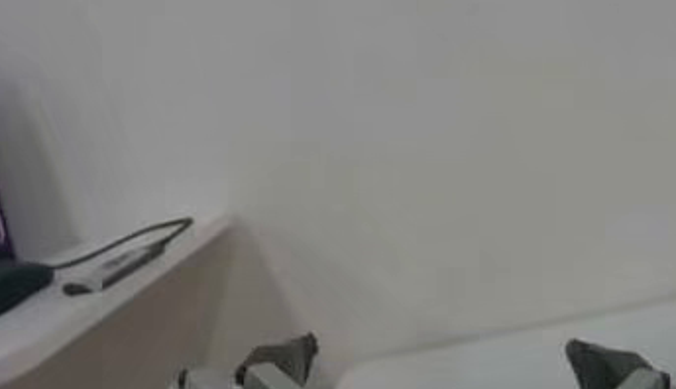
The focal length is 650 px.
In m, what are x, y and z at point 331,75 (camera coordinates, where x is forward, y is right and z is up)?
(0.680, -0.005, 0.123)

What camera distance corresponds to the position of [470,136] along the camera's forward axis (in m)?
0.65

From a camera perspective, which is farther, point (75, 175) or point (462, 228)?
point (75, 175)

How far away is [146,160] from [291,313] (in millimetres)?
237

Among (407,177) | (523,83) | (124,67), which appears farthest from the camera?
(124,67)

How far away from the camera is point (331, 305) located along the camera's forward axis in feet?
2.38

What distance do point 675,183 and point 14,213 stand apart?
74.7 centimetres

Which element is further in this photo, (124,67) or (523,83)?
(124,67)

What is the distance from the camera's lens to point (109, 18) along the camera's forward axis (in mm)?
742

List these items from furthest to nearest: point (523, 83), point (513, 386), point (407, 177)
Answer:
1. point (407, 177)
2. point (523, 83)
3. point (513, 386)

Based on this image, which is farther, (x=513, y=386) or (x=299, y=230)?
(x=299, y=230)

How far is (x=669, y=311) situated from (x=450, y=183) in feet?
0.82

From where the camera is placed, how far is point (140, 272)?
0.55 meters

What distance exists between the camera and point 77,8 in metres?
0.75

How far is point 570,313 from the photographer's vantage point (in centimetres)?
64.6

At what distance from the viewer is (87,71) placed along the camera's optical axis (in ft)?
2.50

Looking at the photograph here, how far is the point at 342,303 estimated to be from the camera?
0.72 metres

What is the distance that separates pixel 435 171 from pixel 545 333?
0.651 feet

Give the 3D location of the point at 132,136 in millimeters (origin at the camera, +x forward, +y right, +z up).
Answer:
(760, -227, 65)

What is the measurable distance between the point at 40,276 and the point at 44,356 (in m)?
0.17

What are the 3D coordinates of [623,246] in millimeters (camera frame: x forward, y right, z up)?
(621, 287, -52)

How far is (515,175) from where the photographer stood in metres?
0.64

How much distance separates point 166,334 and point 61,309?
12.09 inches
